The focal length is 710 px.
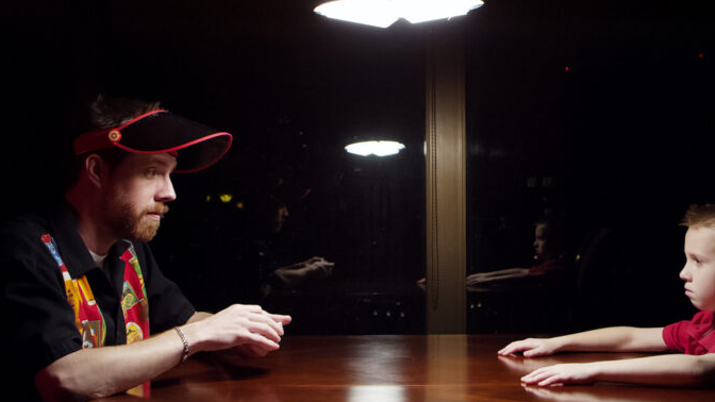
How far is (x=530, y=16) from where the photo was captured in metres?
2.92

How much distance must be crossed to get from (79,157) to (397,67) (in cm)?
160

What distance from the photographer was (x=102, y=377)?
4.17 ft

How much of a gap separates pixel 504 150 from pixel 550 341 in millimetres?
1465

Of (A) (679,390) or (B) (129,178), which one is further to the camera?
(B) (129,178)

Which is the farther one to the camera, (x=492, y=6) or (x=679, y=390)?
(x=492, y=6)

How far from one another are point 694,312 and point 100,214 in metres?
2.62

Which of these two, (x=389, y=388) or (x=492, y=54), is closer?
(x=389, y=388)

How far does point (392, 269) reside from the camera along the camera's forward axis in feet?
10.1

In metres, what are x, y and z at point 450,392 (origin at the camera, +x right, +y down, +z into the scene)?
(0.17, 0.34, 1.25)

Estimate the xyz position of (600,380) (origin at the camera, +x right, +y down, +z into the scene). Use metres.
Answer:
(0.44, 0.33, 1.28)

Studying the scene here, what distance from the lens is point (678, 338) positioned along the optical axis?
1653 millimetres

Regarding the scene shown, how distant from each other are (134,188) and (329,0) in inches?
25.3

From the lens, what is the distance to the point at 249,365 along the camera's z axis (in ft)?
5.21

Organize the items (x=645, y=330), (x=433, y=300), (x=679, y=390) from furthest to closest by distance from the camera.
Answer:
(x=433, y=300)
(x=645, y=330)
(x=679, y=390)

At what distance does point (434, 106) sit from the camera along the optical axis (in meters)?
2.77

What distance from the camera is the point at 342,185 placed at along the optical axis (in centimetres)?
311

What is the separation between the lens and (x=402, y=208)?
2956 millimetres

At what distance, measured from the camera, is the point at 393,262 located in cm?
307

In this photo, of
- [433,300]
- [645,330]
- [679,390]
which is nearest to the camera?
[679,390]

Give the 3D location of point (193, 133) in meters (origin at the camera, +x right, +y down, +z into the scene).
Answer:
(-0.38, -0.16, 1.68)

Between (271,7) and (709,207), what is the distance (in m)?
1.98

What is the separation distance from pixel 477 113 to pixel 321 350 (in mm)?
1447
